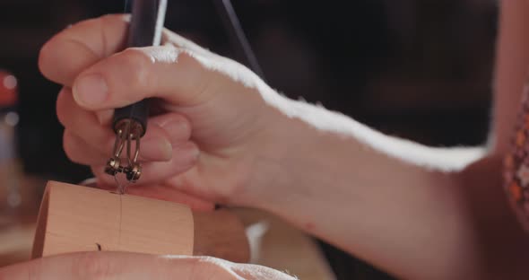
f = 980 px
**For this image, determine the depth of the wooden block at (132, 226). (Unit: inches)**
17.2

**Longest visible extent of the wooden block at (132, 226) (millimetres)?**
93

